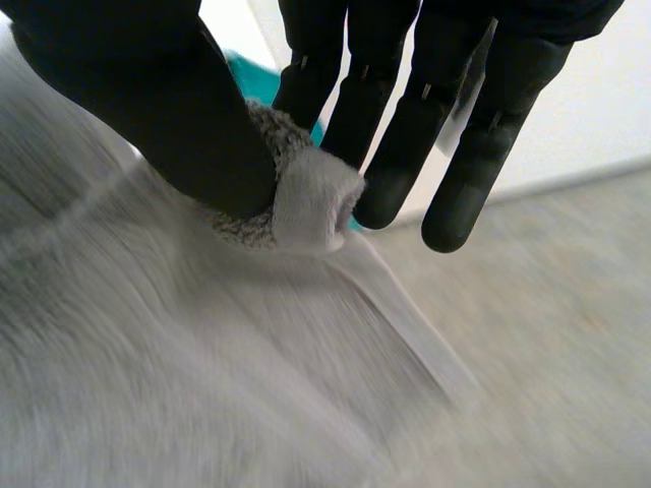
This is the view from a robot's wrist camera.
Find the distance between the spot at <590, 189> and the camera. Answer: That's 32.4 in.
Can you tell how far the spot at <567, 137> is from the camera? Answer: Its depth is about 31.3 in.
is the camera less than 16 in away from the spot at <535, 329>
Answer yes or no. Answer: no
Say the depth of the spot at <578, 244>. Answer: 29.7 in, roughly.
In this picture, how far from the camera is the spot at <487, 408>? Answer: 24.9 in or so.
Give the depth of the spot at <613, 441> relative to the camera. Answer: 21.7 in, roughly.
How far is the spot at <419, 198> from me, looking through this camera? Answer: The depth is 35.5 in.
